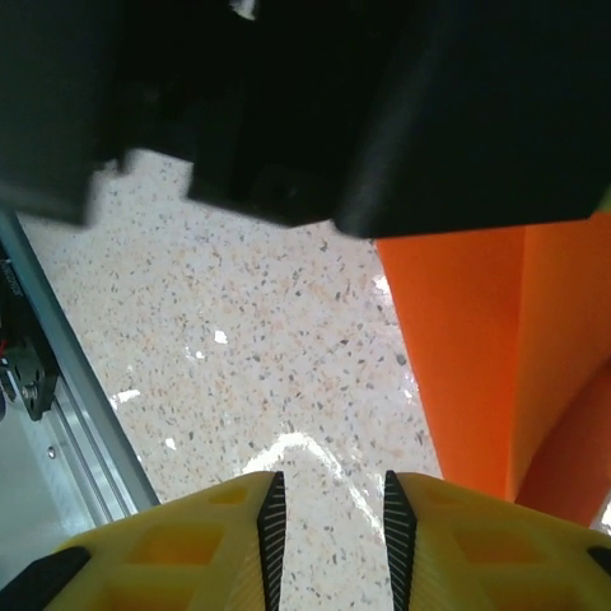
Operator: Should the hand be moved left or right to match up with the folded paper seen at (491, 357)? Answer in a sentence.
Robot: Pretty sure it's right.
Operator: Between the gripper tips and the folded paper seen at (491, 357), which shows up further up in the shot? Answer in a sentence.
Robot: The folded paper seen at (491, 357) is further up in the shot.
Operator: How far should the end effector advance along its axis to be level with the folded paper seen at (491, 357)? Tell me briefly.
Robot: Roughly 4.6 cm ahead of the tips.
